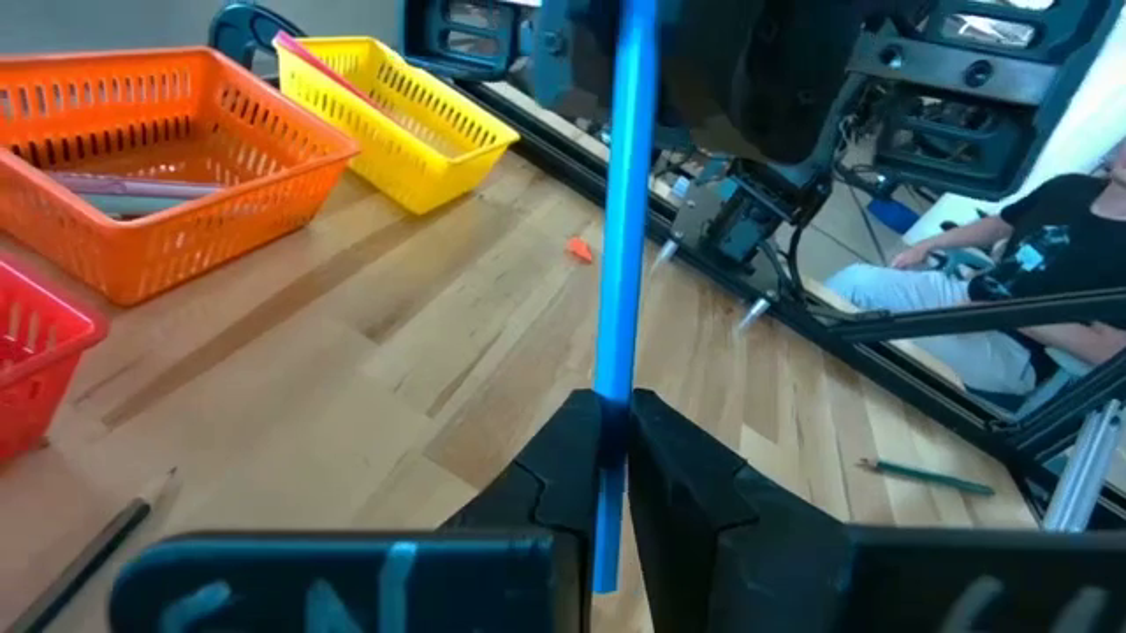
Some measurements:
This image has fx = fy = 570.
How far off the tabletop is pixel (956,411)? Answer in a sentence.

Its height is 1.8 cm.

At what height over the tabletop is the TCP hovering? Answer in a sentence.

The tips are 14.9 cm up.

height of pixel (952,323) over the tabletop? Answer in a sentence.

It's 8.8 cm up.

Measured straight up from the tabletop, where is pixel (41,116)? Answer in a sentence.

It's 3.2 cm up.

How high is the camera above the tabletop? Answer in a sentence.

It's 21.8 cm up.

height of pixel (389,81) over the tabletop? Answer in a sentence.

It's 3.3 cm up.

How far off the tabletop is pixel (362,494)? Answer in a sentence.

Its height is 0.0 cm.

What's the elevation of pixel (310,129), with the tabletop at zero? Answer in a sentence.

Its height is 5.0 cm.

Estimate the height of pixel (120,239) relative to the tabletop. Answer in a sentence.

Its height is 5.0 cm.

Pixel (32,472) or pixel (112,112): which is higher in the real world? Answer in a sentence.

Pixel (112,112) is higher.

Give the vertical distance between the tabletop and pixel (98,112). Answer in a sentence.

Its height is 3.1 cm.

